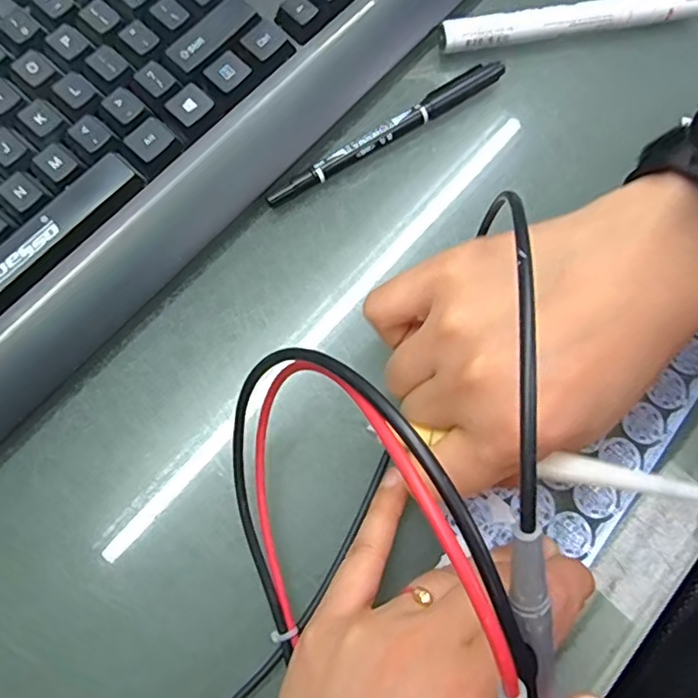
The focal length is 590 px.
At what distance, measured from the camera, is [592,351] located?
19.1cm

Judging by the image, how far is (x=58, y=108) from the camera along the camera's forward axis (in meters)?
0.25

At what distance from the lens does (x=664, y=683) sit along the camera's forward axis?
36.2 centimetres

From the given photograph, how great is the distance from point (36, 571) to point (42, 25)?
0.23 m

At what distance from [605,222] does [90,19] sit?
0.24 metres

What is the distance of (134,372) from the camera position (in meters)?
0.26

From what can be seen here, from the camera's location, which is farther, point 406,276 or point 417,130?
point 417,130

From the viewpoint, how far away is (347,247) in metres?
0.28

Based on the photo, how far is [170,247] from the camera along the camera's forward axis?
0.27 metres

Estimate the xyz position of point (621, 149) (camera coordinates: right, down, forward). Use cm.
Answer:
(14.1, -10.3, 30.3)

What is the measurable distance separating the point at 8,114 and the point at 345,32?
158mm

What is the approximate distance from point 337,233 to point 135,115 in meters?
0.10

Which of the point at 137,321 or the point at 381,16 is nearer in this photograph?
the point at 137,321

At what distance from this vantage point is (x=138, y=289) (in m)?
0.27

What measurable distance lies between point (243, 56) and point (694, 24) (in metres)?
0.25

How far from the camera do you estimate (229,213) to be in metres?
0.28

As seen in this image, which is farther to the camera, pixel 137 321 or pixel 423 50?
pixel 423 50

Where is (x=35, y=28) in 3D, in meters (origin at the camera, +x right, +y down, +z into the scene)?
(-0.138, -0.141, 0.257)

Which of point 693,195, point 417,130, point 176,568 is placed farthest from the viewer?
point 417,130

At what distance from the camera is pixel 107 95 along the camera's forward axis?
257 mm

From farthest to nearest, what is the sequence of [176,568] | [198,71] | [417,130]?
[417,130] → [198,71] → [176,568]

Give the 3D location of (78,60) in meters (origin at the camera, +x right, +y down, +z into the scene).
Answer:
(-0.119, -0.127, 0.257)

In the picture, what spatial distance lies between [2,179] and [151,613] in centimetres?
18.7
